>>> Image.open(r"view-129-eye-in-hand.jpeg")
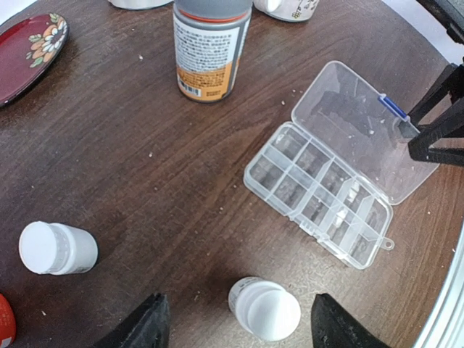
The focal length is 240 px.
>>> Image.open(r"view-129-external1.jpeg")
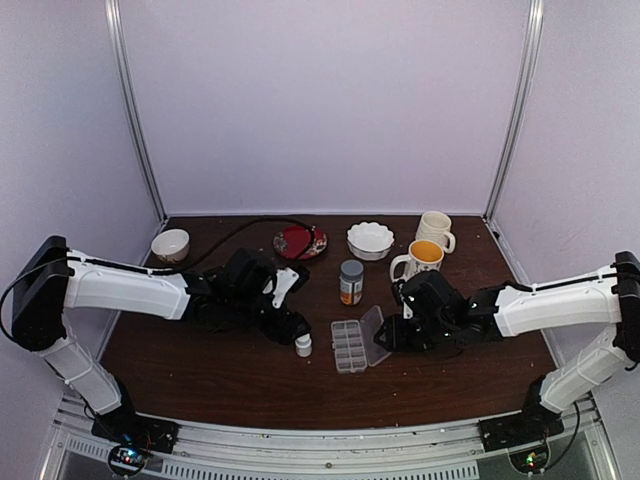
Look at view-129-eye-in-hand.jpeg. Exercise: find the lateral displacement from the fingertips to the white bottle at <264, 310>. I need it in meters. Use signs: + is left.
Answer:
-0.012
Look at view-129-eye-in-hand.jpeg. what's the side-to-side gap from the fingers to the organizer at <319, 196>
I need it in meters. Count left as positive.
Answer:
-0.062
